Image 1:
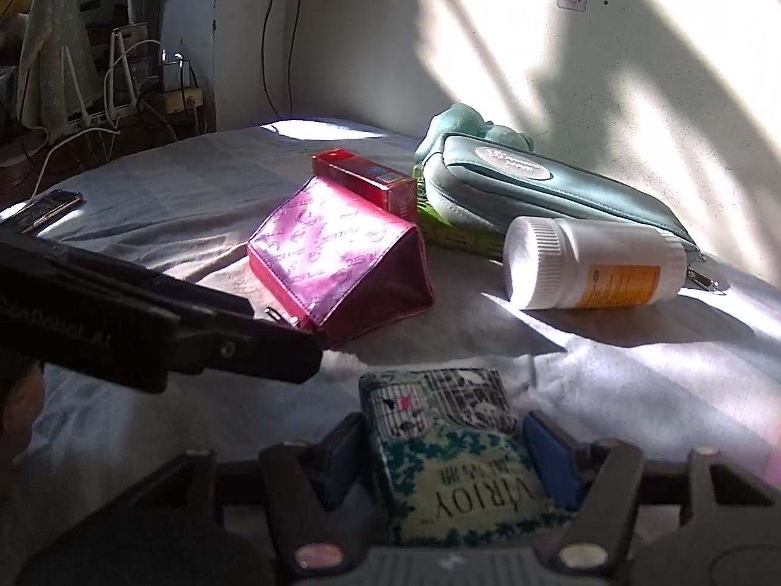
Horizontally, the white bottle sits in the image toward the right.
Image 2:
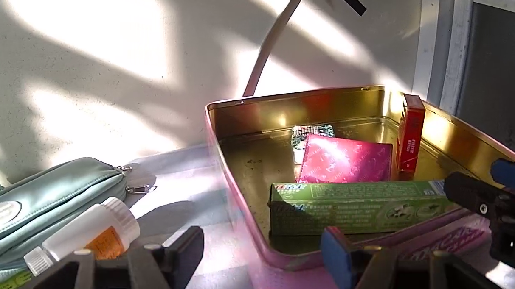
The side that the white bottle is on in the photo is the left.
